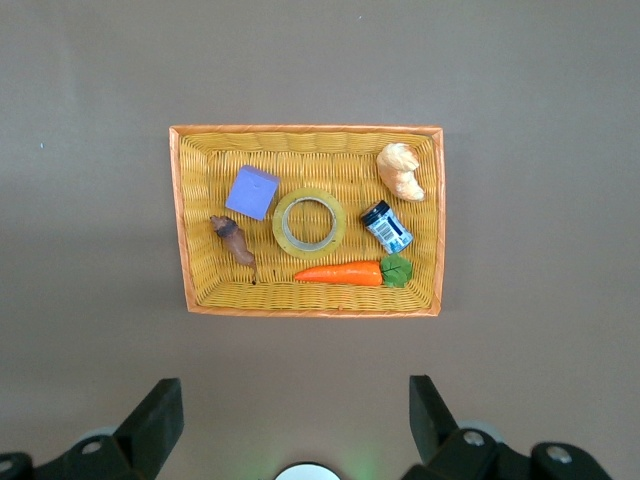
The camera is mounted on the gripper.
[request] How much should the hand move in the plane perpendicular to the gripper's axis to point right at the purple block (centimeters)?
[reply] Left 8.4 centimeters / up 9.1 centimeters.
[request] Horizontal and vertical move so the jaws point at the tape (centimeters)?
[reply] Left 3.1 centimeters / up 0.3 centimeters.
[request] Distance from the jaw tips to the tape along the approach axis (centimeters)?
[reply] 44.1 centimeters.
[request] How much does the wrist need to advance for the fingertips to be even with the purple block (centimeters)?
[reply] 41.7 centimeters.
